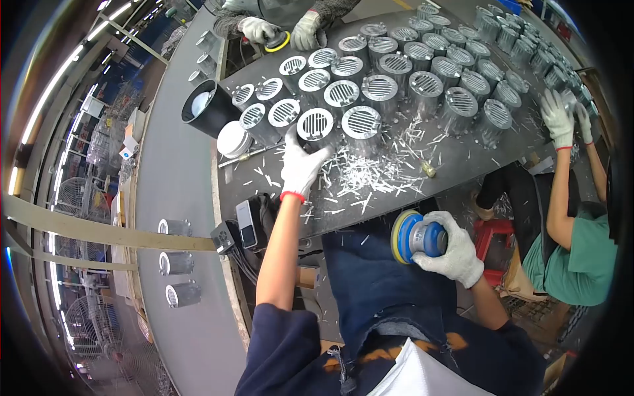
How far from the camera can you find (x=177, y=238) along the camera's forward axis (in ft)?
1.403

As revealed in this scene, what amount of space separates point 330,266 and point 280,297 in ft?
1.048

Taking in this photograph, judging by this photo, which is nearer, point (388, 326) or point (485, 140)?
point (388, 326)

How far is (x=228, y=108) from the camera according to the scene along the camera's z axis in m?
0.610

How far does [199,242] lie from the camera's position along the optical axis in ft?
1.646

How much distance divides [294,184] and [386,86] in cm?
32.3

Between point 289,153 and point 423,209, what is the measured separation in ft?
1.568

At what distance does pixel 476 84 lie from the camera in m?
0.340

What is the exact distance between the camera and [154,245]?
14.04 inches

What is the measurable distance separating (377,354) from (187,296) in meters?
0.664

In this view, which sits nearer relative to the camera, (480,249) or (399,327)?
(399,327)

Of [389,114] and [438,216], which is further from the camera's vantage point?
[389,114]

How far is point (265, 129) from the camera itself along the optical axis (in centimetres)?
54.5

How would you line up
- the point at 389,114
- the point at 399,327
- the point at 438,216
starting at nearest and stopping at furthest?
the point at 399,327, the point at 438,216, the point at 389,114

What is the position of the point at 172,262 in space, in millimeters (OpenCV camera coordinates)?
(-494, 240, 556)

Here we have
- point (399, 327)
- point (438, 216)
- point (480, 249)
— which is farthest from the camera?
point (480, 249)

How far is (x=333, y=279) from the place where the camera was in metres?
0.597

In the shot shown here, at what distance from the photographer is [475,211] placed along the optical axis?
0.974m

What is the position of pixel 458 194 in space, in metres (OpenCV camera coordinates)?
(0.934, 0.005, 1.068)

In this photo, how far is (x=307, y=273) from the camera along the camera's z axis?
117.9cm

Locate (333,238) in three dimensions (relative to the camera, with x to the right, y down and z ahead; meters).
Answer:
(0.064, 0.150, 0.662)

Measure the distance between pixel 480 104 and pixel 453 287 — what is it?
19.21 inches

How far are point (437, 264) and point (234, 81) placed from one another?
1.005m
